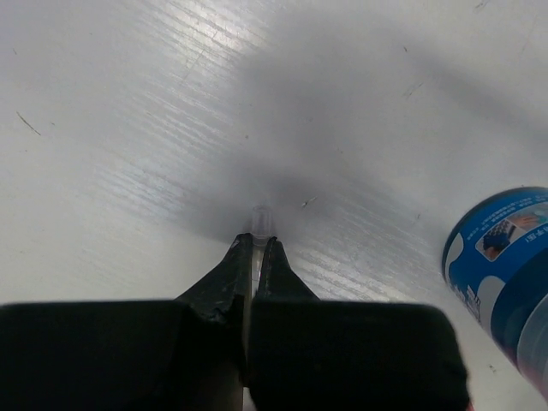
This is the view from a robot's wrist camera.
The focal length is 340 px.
What's the range from the camera to the spot at [258, 149] in centimetres? A rough figure will do. Leave out the unit.
14
Where along the depth axis is the spot at [282, 75], counting from the camera in centimetres? A rough figure will do. Leave out the unit.
13
Tell me how far into the scene the spot at [247, 151] sits, measured from the camera. Give it in centimetres. A rough figure will do. Leave out the unit.
14
Depth reading at the spot at [349, 276] in centimetres? A rough figure will do. Leave out the unit.
16
How far is the spot at [247, 151] from the spot at [21, 68] in centimetres? A rough figure will do. Leave out the unit.
9
What's the camera's distance to the spot at [80, 27] in centimetres? A rough figure will do. Leave out the unit.
12
Estimate depth: the spot at [21, 68]. Give it in centimetres. A rough figure will do. Leave out the unit.
13
What's the camera depth reading for the spot at [404, 86] in centimetres? A rough figure will do. Leave out the unit.
13
